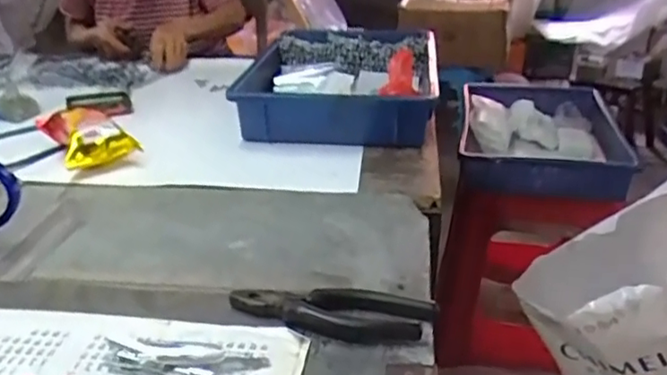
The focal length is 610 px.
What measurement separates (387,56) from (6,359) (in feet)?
2.894

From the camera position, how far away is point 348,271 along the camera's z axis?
1.861ft

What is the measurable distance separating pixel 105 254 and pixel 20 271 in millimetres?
78

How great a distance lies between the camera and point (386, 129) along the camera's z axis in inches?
33.46

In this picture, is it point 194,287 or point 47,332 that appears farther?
point 194,287

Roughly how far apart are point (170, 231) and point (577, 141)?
3.012 feet

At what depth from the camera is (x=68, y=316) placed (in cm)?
50.9

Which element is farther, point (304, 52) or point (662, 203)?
point (304, 52)

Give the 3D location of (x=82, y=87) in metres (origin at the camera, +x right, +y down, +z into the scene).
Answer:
(-0.478, -0.191, 1.168)

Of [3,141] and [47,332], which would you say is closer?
[47,332]

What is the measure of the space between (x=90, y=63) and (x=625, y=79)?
208.0 cm

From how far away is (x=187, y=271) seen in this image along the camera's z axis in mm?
585

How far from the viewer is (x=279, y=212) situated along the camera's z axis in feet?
2.211

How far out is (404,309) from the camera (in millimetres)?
491

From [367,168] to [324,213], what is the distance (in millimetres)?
162

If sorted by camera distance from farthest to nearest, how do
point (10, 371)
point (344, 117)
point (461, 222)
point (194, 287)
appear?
point (461, 222) > point (344, 117) > point (194, 287) > point (10, 371)

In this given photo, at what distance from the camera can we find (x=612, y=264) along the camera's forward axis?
2.884 ft

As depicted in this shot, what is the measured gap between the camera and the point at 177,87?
3.817 feet

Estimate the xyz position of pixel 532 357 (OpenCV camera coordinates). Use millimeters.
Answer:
(385, 330, 1186)

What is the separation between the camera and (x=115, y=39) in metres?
1.478

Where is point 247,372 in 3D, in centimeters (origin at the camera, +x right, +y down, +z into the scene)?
(-6.2, 13.4, 44.3)

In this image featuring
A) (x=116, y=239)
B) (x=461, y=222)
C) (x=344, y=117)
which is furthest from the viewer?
(x=461, y=222)

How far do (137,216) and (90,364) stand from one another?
0.857 feet
